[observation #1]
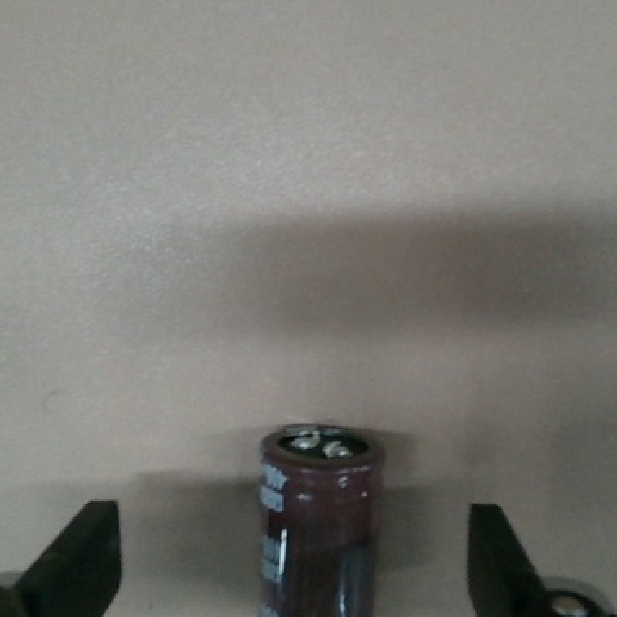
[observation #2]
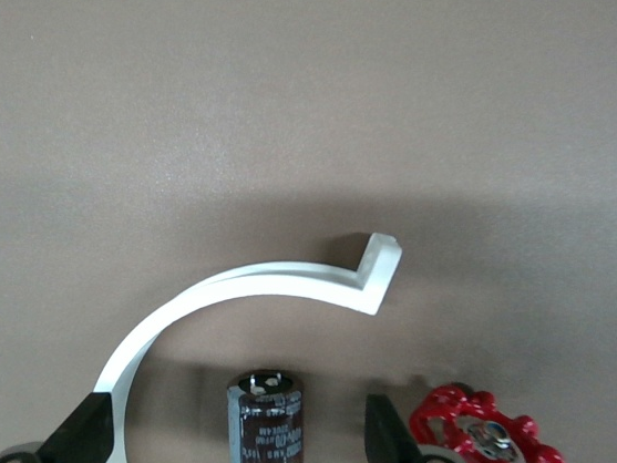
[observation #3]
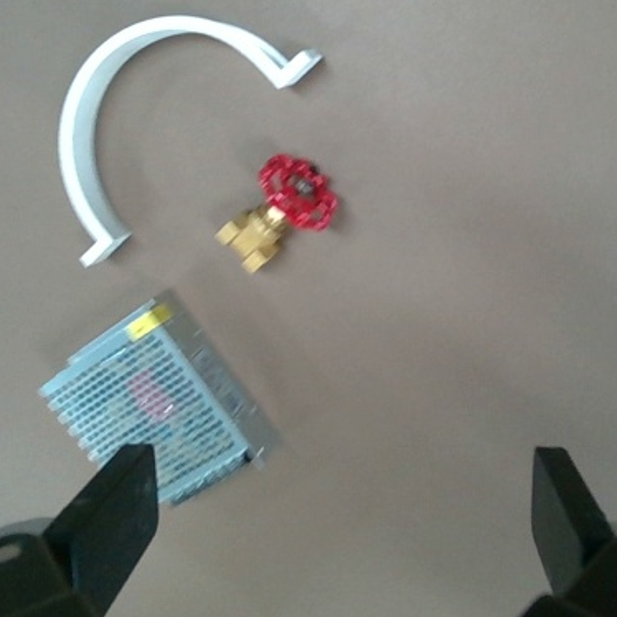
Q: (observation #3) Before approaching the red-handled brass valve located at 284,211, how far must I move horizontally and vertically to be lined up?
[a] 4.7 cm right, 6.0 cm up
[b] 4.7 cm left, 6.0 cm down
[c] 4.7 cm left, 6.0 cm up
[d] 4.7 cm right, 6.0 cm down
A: [c] 4.7 cm left, 6.0 cm up
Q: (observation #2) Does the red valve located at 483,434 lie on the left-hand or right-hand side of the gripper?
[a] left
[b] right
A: [b] right
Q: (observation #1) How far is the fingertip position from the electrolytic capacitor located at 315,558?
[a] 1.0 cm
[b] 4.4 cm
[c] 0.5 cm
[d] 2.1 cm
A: [d] 2.1 cm
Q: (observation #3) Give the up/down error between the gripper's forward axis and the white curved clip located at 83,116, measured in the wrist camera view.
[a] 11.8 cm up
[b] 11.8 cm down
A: [a] 11.8 cm up
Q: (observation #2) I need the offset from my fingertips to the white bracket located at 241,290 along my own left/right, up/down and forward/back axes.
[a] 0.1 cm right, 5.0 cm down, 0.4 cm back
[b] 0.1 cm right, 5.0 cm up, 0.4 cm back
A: [b] 0.1 cm right, 5.0 cm up, 0.4 cm back
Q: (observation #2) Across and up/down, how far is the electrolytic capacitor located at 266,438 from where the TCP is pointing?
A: 1.0 cm right, 0.5 cm down.
